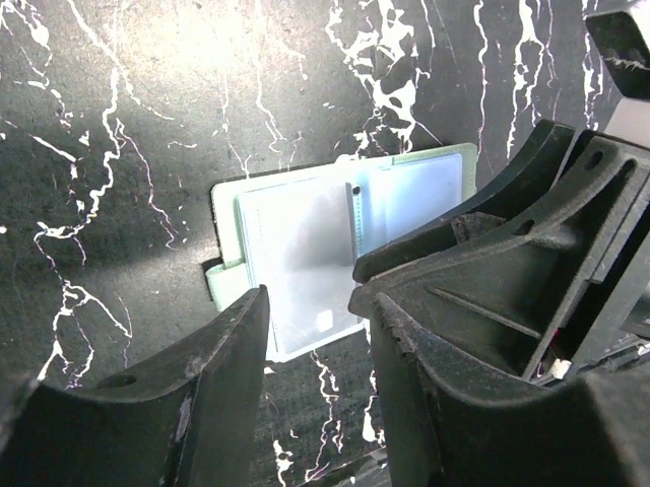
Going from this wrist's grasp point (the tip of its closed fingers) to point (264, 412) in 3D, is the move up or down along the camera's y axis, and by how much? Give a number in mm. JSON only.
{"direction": "down", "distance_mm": 84}

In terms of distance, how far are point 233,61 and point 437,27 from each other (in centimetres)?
11.8

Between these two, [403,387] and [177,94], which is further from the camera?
[177,94]

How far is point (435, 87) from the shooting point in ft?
0.833

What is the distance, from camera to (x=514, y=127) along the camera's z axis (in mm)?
287

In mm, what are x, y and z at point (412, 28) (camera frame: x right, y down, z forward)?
(48, -116, 238)

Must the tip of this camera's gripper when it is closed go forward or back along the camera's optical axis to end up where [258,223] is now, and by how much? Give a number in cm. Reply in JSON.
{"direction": "forward", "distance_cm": 7.0}

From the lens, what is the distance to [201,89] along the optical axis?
202 mm

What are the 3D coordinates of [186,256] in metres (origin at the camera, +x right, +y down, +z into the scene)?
(-0.070, 0.006, 0.220)

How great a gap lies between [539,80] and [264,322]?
0.820ft

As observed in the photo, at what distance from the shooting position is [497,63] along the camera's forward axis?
0.268 metres

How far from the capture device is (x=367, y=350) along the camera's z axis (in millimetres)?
287

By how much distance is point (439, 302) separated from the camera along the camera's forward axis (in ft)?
0.625

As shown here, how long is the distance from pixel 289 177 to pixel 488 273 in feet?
0.360

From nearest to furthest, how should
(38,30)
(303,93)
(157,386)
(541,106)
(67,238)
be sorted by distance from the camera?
(157,386) → (38,30) → (67,238) → (303,93) → (541,106)

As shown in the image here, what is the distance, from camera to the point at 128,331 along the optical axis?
0.716 feet

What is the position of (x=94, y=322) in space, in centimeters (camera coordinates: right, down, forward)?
(-11.1, 3.8, 21.0)

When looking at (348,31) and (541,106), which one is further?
(541,106)

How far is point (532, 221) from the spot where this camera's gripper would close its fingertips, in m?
0.088

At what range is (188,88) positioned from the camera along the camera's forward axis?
200 mm

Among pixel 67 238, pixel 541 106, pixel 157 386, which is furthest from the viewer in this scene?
pixel 541 106

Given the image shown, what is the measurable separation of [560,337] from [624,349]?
1.038 feet

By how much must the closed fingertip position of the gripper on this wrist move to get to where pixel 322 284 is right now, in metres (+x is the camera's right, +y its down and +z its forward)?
(0.002, 0.003, 0.090)

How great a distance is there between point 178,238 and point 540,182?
17.4 centimetres

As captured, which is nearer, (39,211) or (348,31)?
(39,211)

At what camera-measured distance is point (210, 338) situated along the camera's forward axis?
10.1cm

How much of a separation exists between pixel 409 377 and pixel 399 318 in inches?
1.33
